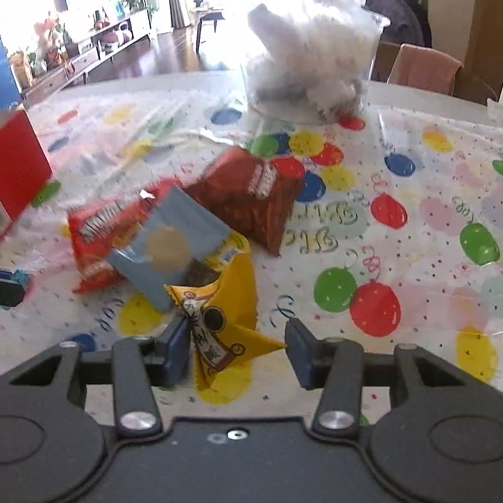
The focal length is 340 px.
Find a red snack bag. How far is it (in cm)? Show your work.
Pixel: (239, 187)
Edge pixels: (209, 165), (288, 218)
Apparent size = sqrt((288 - 209)^2 + (218 - 165)^2) = 95 px
True size ≈ 8.3 cm
Depth = focal length * true size / apparent size = 340 * 8.3 / 95 = 29.7 cm
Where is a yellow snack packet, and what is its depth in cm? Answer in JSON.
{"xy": [222, 314], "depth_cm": 13.2}
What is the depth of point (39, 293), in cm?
27.3
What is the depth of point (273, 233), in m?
0.281
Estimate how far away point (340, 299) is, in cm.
24.8
